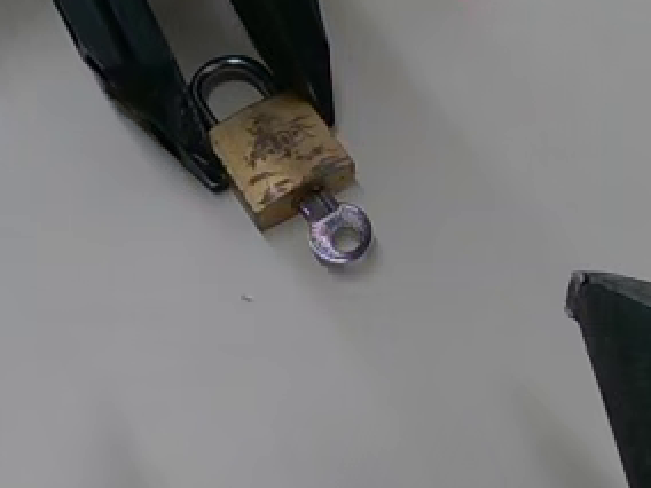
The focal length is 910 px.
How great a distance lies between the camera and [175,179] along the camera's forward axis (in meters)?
0.198

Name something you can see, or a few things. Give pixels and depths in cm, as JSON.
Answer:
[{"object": "padlock", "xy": [280, 161], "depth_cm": 19.6}]

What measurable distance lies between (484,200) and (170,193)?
0.068 m

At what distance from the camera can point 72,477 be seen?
16.9 cm

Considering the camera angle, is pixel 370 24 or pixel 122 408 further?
pixel 370 24

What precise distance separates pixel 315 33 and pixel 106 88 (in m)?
0.048

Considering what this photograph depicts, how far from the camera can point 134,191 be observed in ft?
0.644

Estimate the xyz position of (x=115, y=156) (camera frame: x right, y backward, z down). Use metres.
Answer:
(-0.047, -0.199, -0.020)

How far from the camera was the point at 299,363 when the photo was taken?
183 millimetres

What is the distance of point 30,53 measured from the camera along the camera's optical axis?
0.209 meters

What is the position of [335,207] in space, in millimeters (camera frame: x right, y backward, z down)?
(2, -197, -8)

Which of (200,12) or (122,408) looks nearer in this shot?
(122,408)

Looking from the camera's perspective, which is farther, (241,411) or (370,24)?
(370,24)

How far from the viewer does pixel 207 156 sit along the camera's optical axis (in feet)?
0.644

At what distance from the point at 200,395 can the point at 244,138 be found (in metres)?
0.057

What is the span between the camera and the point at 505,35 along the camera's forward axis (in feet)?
0.726

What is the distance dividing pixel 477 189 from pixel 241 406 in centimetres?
7.0

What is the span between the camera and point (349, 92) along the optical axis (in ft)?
0.691
